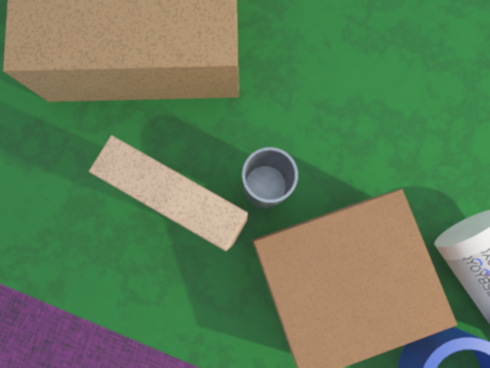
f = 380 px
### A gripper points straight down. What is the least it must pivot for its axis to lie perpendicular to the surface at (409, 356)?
90 degrees

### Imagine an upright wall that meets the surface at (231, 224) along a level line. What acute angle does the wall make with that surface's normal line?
0 degrees

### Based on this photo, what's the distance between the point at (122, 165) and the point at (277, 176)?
7.7 in

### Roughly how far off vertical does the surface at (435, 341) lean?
0 degrees

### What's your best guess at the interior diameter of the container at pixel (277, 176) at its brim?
1.7 in

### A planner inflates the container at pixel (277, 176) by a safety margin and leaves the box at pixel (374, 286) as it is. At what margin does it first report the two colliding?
1.0 in

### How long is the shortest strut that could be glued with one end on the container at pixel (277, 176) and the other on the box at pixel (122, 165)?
0.7 in

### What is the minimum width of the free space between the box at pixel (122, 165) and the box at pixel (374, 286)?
0.6 in

